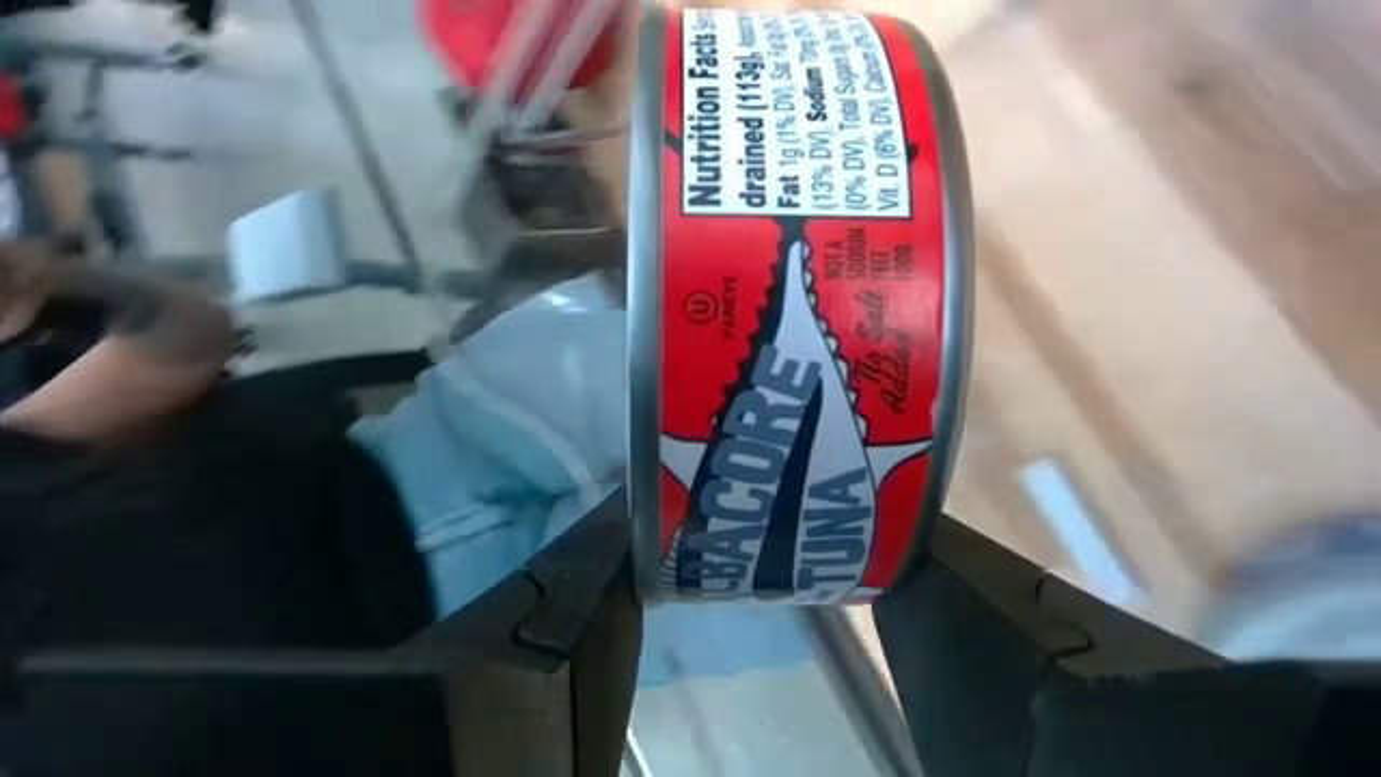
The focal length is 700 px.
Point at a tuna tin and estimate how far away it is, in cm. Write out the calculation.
Location: (797, 303)
Edge pixels: (626, 306), (969, 306)
Apparent size = 969 - 626 = 343 px
Real size ≈ 3.4 cm
Distance = focal length · real size / apparent size = 700 · 3.4 / 343 = 6.9 cm
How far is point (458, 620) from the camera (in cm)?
6.6
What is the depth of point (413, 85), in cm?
192.2
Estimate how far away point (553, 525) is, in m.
0.721
